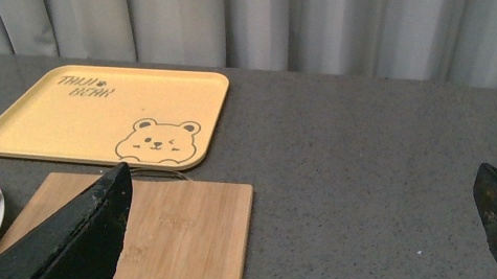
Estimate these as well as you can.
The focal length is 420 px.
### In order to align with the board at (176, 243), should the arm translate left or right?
left

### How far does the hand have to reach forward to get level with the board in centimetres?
19.1 centimetres

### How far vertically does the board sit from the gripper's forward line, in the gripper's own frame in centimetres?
down by 26.8 centimetres

